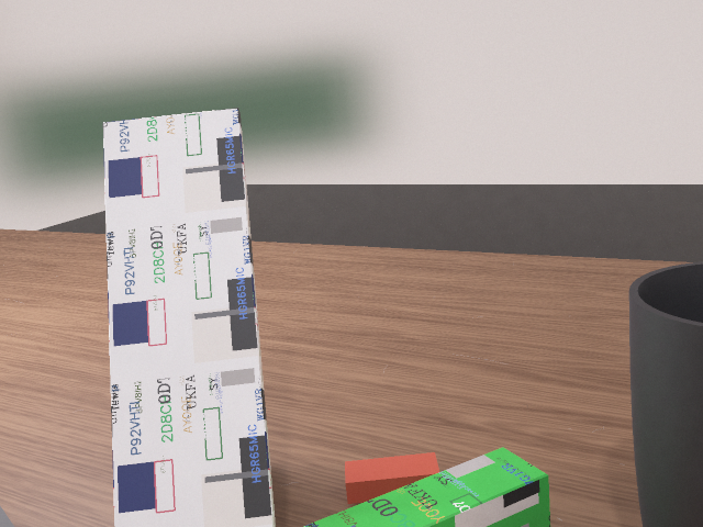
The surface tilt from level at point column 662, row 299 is 90°.
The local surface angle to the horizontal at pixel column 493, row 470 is 0°.
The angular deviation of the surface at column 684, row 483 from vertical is 3°.
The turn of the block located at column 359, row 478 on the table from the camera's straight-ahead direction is 90°.
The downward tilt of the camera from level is 15°.
